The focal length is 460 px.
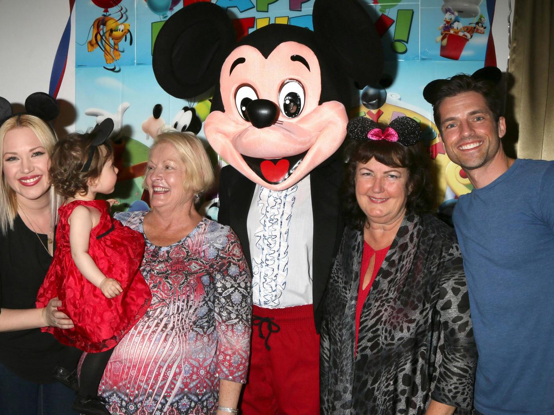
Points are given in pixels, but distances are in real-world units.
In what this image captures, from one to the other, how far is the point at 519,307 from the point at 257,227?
100 cm

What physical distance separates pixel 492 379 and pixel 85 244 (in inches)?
54.0

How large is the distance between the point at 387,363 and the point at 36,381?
1.26m

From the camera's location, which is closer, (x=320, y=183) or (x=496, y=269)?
(x=496, y=269)

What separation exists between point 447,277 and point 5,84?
3102mm

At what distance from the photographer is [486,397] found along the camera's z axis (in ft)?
4.93

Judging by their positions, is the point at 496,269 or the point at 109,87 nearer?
the point at 496,269

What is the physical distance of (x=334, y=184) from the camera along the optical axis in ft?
6.47

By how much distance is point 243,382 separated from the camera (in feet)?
5.17

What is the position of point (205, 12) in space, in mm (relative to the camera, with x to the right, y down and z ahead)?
(-308, -838, 1969)

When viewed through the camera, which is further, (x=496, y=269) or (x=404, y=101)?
(x=404, y=101)

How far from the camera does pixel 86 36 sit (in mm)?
2959

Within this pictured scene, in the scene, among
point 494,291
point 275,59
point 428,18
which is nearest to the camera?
point 494,291

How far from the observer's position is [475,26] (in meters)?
2.53

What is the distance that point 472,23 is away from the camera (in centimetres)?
253

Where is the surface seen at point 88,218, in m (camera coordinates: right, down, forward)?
(-0.61, 0.04, 1.47)

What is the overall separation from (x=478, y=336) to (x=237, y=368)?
80cm

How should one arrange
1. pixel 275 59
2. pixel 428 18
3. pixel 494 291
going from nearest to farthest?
pixel 494 291 → pixel 275 59 → pixel 428 18

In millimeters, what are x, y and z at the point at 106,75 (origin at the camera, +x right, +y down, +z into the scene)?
(-1094, -848, 2936)

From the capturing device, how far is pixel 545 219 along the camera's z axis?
1.39m

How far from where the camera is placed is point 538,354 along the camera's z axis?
142 centimetres

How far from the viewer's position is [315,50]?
74.2 inches

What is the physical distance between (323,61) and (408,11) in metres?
1.02
